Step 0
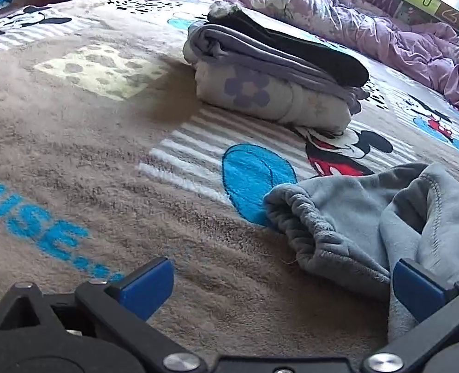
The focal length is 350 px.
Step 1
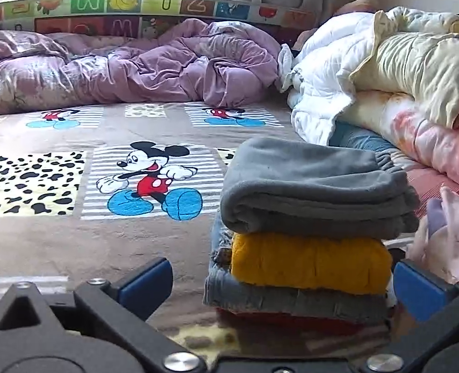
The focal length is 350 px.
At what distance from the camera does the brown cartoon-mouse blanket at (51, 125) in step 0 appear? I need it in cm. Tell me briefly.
The brown cartoon-mouse blanket at (51, 125) in step 0 appears at a camera distance of 27.4 centimetres.
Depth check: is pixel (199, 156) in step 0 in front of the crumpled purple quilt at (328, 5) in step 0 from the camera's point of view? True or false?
True.
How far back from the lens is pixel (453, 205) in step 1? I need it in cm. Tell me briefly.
Pixel (453, 205) in step 1 is at a depth of 39.0 centimetres.
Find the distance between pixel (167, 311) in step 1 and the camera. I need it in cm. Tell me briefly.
In camera coordinates, pixel (167, 311) in step 1 has a depth of 42.0 centimetres.
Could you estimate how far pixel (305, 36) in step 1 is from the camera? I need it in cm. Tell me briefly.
The range from the camera to pixel (305, 36) in step 1 is 141.9 centimetres.
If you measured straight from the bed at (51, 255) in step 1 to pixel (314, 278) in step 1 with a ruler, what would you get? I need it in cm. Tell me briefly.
Between the bed at (51, 255) in step 1 and pixel (314, 278) in step 1, the distance is 39.4 centimetres.
